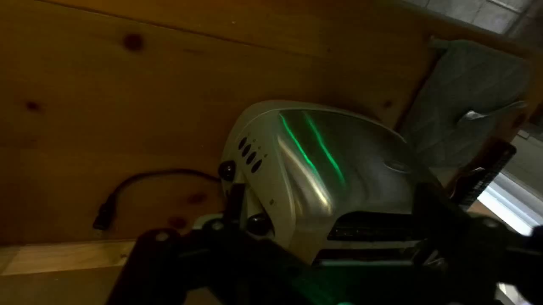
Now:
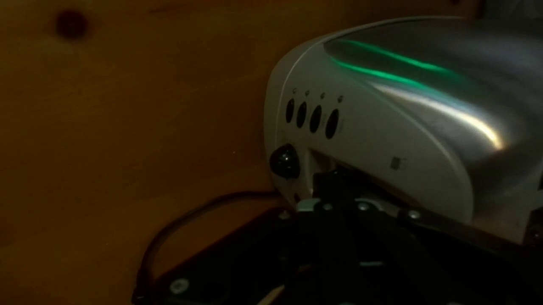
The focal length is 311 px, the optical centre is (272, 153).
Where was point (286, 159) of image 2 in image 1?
[229, 169]
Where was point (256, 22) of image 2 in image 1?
[248, 76]
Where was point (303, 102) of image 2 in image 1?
[250, 144]
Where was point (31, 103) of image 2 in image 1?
[90, 75]
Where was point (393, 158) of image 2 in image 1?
[271, 199]
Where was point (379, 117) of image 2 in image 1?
[275, 177]
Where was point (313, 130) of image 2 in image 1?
[247, 163]
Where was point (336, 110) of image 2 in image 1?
[261, 160]
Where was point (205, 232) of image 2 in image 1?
[163, 187]
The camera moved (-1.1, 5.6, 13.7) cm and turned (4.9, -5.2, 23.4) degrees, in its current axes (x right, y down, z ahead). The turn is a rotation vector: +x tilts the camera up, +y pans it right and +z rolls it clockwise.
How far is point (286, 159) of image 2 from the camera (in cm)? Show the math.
Match in image 1: (229, 169)
Lens distortion: small
Corrected for the turn = (229, 169) rotated by (-4.9, 5.2, -23.4) degrees = (272, 205)
Disparity in y = 205 - 159 = 46 px
Pixels from centre = 205 - 153 = 52 px
Depth = (focal length · move down - pixels from centre · move ahead) / disparity = (311 · 5.6 - 52 · 13.7) / 46 = (1741.6 - 712.4) / 46 = 1029.2 / 46 = 22.4 cm
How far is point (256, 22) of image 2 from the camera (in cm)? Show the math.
Match in image 1: (248, 76)
Lens distortion: small
Corrected for the turn = (248, 76) rotated by (-4.9, 5.2, -23.4) degrees = (253, 113)
Disparity in y = 113 - 22 = 91 px
Pixels from centre = 113 - 153 = -40 px
Depth = (focal length · move down - pixels from centre · move ahead) / disparity = (311 · 5.6 - (-40) · 13.7) / 91 = (1741.6 - (-548)) / 91 = 2289.6 / 91 = 25.2 cm
